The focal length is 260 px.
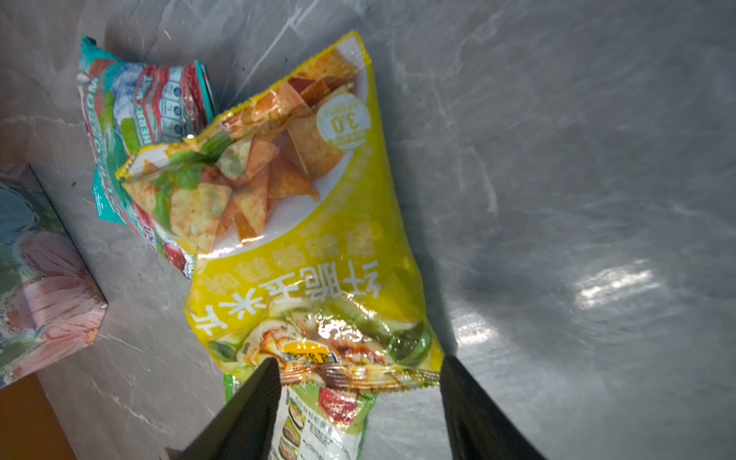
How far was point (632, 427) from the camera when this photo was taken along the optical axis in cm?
9.8

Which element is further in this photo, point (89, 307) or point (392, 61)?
point (89, 307)

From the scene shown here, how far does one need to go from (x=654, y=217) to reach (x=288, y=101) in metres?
0.13

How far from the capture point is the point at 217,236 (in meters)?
0.09

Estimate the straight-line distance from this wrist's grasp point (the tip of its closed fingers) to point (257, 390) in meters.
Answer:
0.04

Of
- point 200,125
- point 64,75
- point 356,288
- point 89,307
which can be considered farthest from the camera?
point 89,307

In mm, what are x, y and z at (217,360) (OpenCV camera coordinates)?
(-74, 66, 134)

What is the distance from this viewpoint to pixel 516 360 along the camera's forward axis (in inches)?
4.42

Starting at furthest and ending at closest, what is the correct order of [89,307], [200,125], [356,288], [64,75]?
[89,307]
[64,75]
[200,125]
[356,288]

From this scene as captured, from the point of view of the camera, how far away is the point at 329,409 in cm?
15.6

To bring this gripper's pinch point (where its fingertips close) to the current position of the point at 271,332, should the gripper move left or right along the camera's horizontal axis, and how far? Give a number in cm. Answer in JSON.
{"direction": "left", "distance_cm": 4.0}

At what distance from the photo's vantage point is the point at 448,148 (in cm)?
10.8

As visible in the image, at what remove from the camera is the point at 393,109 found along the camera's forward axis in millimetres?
115

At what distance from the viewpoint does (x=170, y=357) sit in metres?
0.26

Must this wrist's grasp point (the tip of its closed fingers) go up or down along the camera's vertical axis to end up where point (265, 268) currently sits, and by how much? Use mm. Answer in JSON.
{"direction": "up", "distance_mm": 35}

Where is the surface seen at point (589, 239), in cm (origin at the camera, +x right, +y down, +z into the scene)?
(8.3, 0.5, 9.3)

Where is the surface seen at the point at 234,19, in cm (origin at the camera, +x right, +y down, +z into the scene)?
(-7.0, -10.7, 14.4)

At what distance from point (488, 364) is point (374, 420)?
0.267 ft

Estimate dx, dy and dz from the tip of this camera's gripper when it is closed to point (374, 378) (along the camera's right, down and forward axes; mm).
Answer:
(6, 17, 26)

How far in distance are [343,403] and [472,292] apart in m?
0.10

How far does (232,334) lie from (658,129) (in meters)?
0.17

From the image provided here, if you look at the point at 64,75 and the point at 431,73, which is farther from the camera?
the point at 64,75

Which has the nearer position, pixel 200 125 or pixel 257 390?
pixel 257 390

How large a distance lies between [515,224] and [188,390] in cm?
31.8

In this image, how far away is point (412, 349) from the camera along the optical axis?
4.17 inches

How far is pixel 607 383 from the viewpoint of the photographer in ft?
0.33

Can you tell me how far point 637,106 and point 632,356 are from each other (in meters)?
0.08
